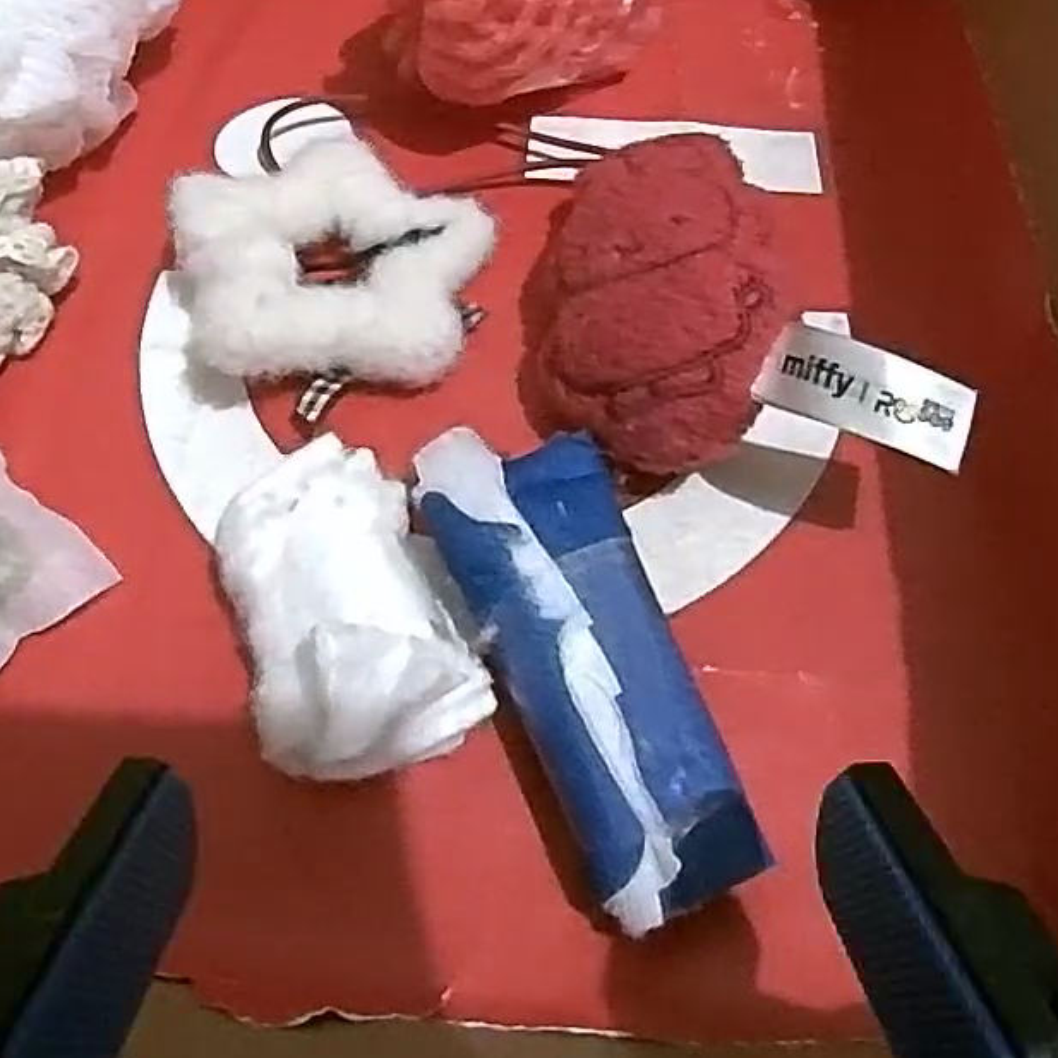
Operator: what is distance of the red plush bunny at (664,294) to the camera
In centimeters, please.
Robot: It's about 16.1 cm away.
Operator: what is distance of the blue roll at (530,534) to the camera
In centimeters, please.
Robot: It's about 15.4 cm away.
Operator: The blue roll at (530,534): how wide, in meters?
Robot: 0.024 m
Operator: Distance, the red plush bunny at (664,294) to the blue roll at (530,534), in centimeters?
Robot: It's about 4.3 cm.
